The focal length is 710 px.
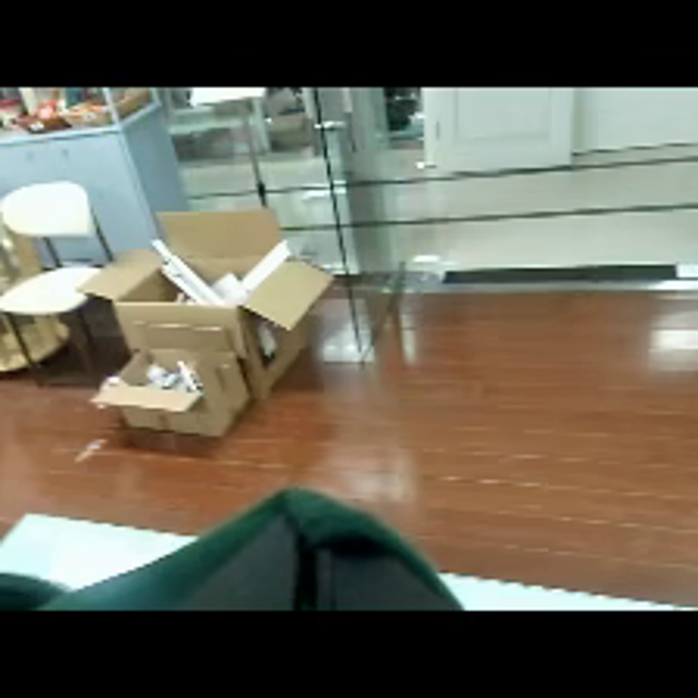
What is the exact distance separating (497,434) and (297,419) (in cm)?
67.5

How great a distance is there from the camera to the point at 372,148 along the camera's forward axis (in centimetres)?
285.4

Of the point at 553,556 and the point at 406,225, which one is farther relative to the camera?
the point at 406,225

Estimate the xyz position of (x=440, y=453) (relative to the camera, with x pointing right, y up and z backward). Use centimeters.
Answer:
(42.4, -19.9, -219.2)

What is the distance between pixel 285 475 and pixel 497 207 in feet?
4.930

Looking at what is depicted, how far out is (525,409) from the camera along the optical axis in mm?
2295

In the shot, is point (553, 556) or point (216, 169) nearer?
point (553, 556)

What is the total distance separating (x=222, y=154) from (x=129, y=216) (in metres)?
0.537

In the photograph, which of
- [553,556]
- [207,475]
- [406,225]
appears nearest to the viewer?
[553,556]

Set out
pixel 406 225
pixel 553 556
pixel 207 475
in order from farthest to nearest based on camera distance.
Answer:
pixel 406 225 → pixel 207 475 → pixel 553 556

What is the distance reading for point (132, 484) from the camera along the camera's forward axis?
2347 millimetres

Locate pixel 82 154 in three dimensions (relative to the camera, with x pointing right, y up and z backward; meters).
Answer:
(-0.960, 1.023, -3.122)

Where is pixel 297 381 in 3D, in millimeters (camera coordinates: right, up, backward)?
(-19, 26, -2670)

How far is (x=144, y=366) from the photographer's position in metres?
2.681

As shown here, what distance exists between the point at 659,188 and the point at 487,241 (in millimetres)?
659

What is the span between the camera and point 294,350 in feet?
9.231

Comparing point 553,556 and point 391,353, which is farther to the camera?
point 391,353

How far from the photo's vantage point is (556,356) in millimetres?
2513

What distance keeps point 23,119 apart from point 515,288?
225.3 cm

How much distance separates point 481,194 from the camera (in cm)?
293.4

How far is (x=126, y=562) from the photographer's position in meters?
1.033

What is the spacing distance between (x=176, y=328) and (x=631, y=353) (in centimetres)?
158.0

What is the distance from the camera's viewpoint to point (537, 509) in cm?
192.1
